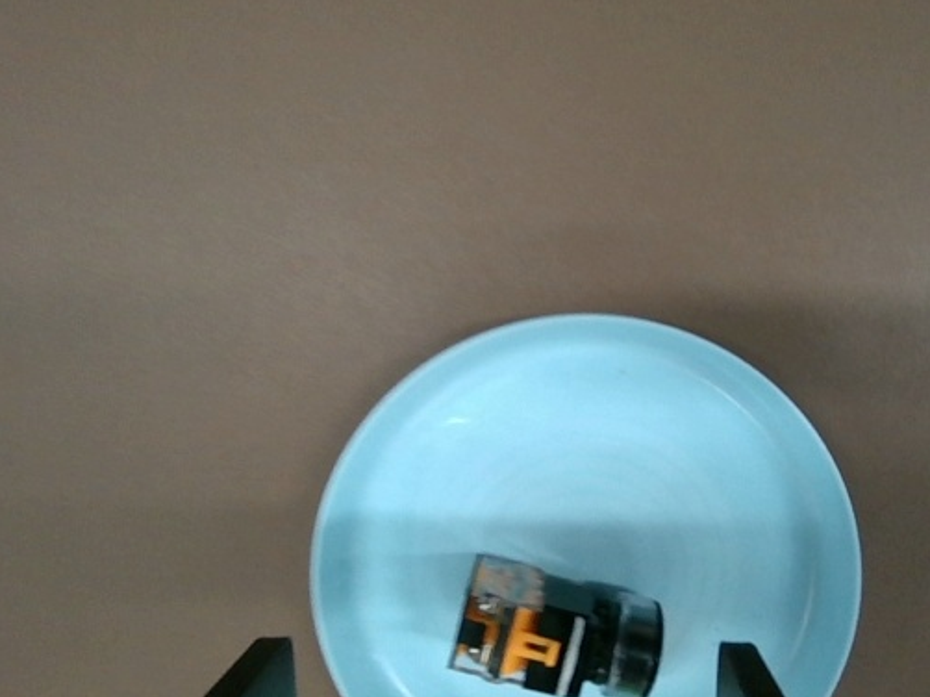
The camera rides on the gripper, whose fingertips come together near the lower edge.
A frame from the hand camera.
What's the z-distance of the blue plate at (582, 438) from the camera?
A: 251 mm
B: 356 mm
A: 251 mm

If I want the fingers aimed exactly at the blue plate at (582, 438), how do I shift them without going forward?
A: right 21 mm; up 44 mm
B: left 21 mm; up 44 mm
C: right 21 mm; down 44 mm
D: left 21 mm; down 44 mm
A: right 21 mm; up 44 mm

